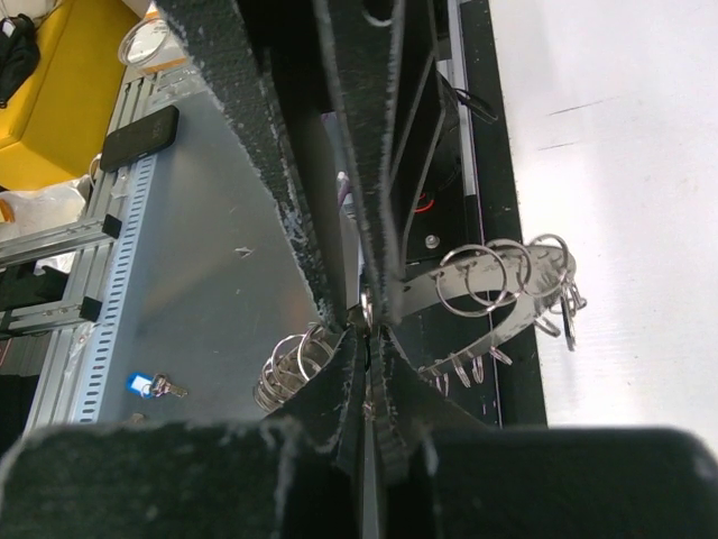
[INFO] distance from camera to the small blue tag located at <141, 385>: 55.8 cm
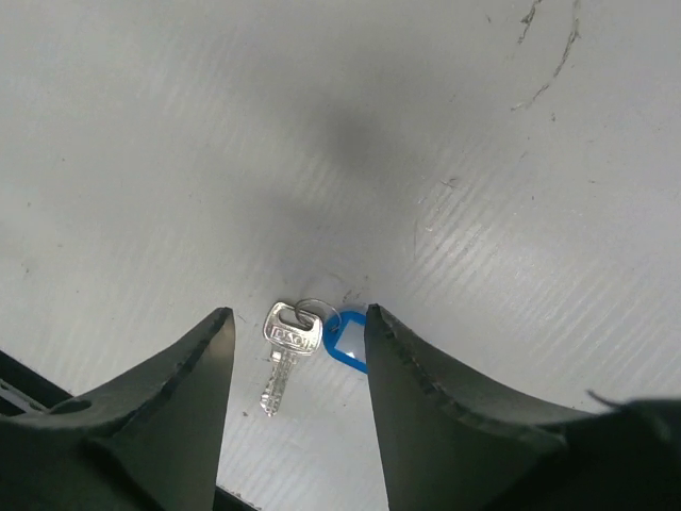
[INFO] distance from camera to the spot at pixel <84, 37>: 17.2 cm
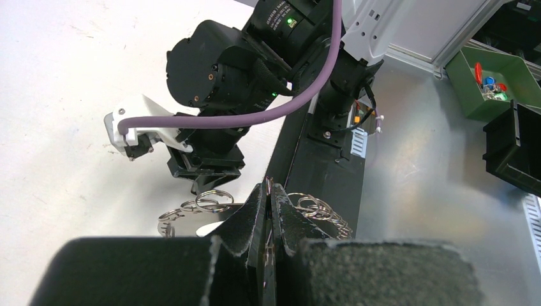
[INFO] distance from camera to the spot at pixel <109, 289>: 3.0 cm
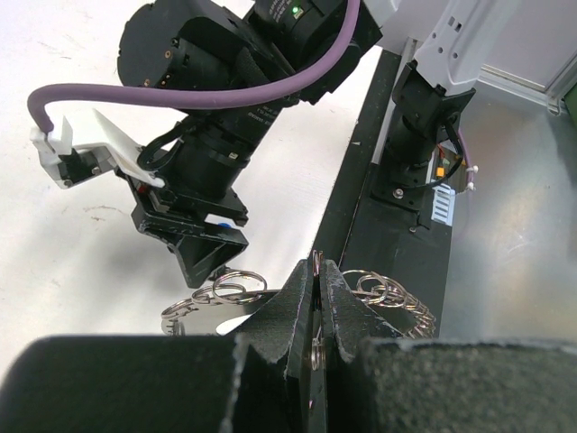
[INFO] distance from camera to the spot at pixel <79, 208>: 44.4 cm
